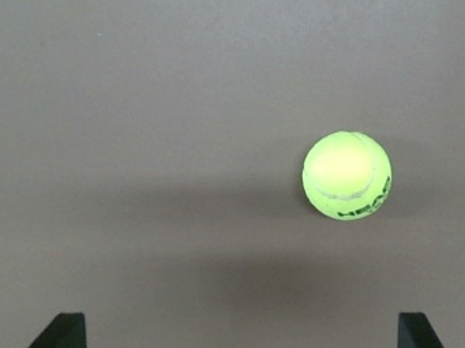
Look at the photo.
The span of the tennis ball from edge to edge is 64 millimetres.
